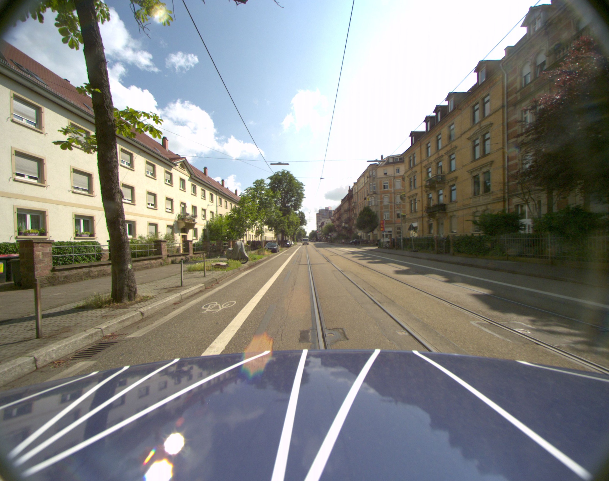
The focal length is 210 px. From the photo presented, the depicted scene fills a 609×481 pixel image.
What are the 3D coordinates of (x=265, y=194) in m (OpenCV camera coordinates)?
(-4.33, -5.21, 23.07)

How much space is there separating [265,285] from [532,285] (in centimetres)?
899

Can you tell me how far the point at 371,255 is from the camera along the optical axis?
19904 millimetres

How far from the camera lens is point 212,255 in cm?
1979

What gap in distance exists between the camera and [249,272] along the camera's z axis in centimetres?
1205

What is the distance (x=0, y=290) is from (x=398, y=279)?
556 inches

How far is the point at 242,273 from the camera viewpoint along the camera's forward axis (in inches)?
453

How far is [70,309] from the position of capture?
5.30 metres

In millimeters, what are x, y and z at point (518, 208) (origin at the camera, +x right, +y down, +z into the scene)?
(17341, -2804, 17458)

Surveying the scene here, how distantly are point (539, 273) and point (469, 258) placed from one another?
19.1 feet

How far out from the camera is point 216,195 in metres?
35.7

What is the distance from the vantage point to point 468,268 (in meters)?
11.3

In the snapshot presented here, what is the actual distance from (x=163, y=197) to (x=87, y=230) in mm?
8375

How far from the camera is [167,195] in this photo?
2302cm

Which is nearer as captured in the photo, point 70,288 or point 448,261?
point 70,288

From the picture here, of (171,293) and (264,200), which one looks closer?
(171,293)

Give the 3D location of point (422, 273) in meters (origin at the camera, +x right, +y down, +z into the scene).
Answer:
(5.29, 1.37, 9.68)

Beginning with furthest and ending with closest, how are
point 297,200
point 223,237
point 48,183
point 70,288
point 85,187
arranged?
1. point 297,200
2. point 223,237
3. point 85,187
4. point 48,183
5. point 70,288

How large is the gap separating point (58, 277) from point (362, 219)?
47.4 m

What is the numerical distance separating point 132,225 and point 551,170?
26.0 metres

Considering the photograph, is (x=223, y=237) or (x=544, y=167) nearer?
(x=544, y=167)

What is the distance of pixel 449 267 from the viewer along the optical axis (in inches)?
455

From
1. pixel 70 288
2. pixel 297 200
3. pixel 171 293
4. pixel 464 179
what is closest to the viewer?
pixel 171 293
